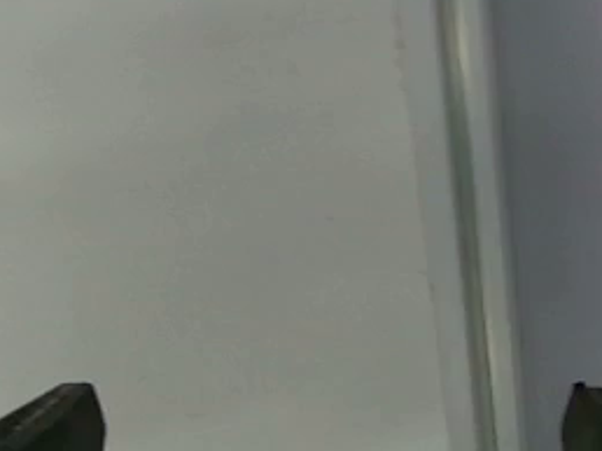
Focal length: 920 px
How much distance separates the camera from pixel [428, 279], in cm? around 31.4 centimetres
How far from the camera would you say pixel [355, 134] is, in cm? around 29.8 centimetres
Is pixel [351, 139] nearer than 50 centimetres to the camera or not? True or false? true
What is the depth value of pixel [87, 361], in cm? around 27.6 centimetres
depth from camera for pixel [306, 148]
Report lengths in cm. around 29.3 centimetres
